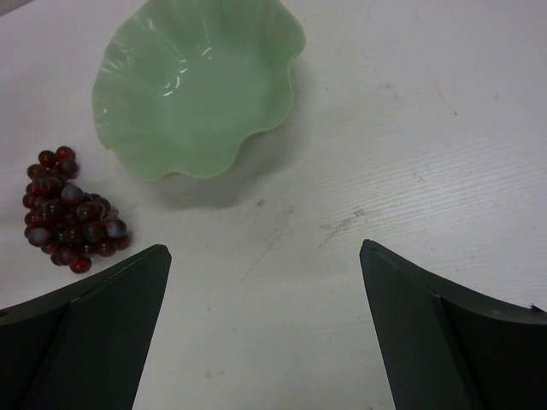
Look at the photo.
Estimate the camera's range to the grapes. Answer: 34.1 centimetres
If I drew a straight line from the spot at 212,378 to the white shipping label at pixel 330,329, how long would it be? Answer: Not found
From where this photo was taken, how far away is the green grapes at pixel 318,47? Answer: No green grapes in view
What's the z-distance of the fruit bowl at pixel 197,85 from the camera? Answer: 39.2 centimetres
